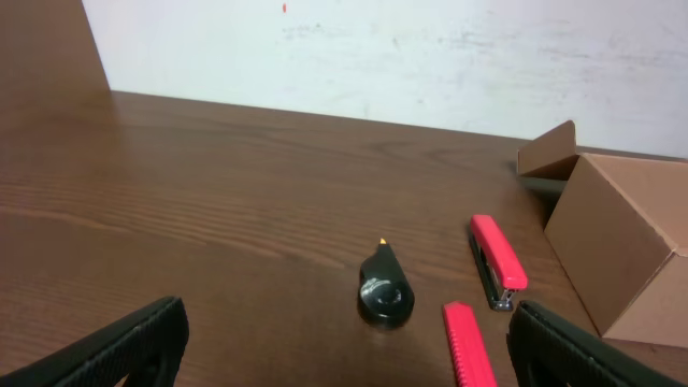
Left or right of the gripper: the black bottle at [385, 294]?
right
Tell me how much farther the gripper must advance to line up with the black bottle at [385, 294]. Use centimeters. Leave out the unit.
14.4
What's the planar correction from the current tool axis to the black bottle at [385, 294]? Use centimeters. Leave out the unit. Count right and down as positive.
[3.2, 12.2]
